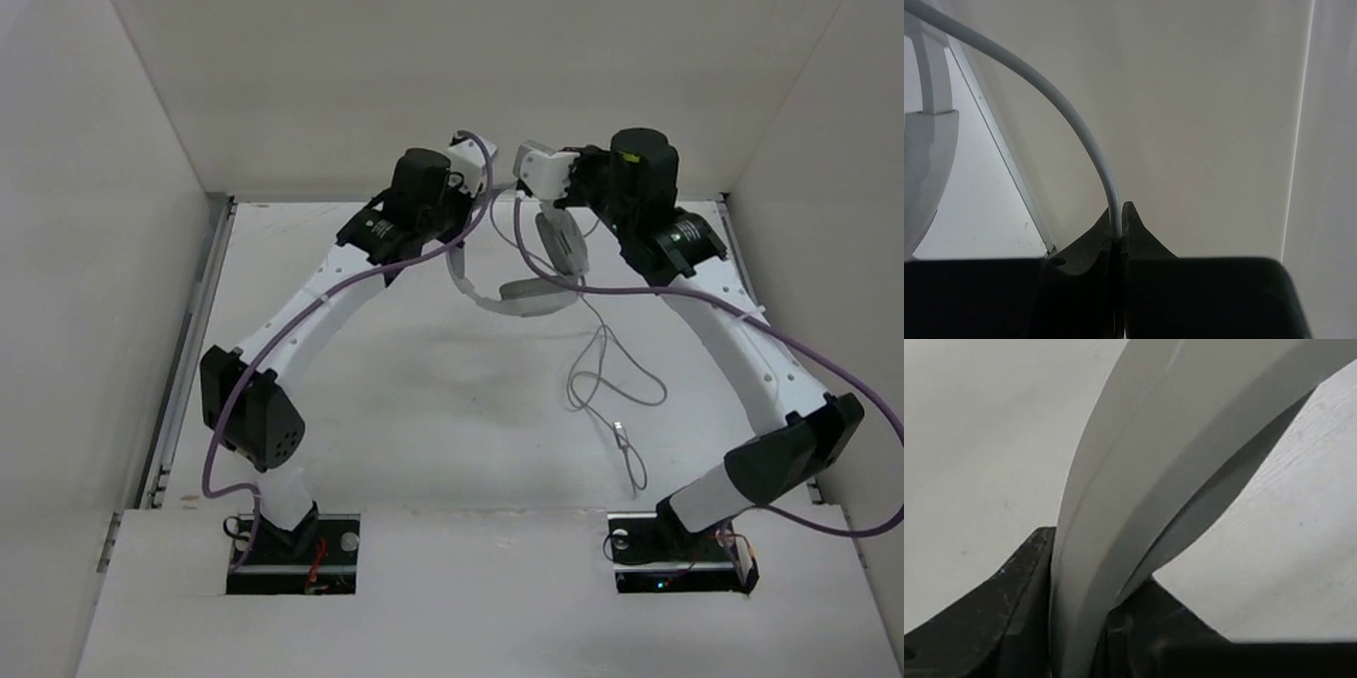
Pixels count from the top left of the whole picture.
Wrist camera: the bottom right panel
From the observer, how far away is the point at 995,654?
0.244 ft

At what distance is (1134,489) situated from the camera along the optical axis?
0.090 meters

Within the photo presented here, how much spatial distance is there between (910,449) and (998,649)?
40.1 centimetres

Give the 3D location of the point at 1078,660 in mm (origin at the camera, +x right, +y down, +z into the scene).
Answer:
(-9, 25, 101)

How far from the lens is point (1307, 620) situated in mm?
407

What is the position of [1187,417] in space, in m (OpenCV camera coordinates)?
(0.008, -0.013, 0.086)

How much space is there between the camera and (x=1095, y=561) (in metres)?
0.094

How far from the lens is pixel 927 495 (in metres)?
0.438

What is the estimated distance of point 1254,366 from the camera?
0.264 feet

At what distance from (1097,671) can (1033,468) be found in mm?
344

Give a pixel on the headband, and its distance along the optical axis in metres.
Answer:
(1235,347), 0.085 metres

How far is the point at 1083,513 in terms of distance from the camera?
0.100 meters

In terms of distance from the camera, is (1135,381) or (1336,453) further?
(1336,453)

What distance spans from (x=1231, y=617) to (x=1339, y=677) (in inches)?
15.19

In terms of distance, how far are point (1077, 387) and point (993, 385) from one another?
0.208ft

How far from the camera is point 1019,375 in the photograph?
447 mm

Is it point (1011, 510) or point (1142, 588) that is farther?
point (1011, 510)

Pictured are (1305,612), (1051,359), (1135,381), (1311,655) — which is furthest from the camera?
(1051,359)
